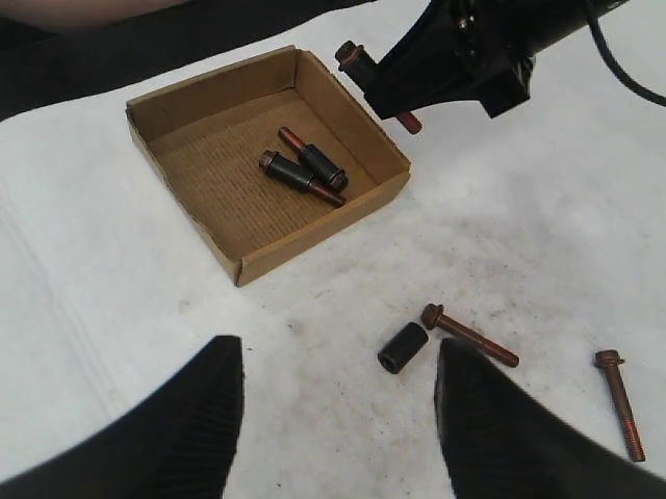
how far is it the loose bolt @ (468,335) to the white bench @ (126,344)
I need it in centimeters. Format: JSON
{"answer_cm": 22.7}

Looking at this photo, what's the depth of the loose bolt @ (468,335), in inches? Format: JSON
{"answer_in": 14.2}

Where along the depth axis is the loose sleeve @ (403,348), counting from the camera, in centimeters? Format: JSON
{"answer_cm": 33.9}

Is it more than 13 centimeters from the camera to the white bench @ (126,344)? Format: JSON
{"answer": true}

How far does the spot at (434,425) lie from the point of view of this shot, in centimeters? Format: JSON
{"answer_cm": 33.3}

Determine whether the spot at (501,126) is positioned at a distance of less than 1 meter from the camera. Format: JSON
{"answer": true}

